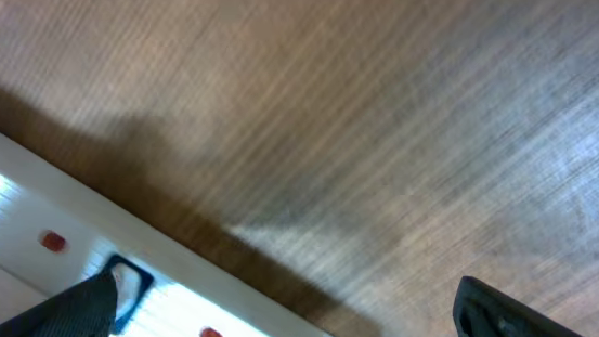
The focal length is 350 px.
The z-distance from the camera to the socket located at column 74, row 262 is 4 inches.
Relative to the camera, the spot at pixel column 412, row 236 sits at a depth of 4 inches.
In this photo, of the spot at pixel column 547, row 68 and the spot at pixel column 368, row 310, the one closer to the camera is the spot at pixel column 547, row 68.
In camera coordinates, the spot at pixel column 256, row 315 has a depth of 4 inches.
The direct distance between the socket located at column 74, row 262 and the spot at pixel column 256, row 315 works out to 2 inches.
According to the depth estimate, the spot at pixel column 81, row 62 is 4 inches from the camera.
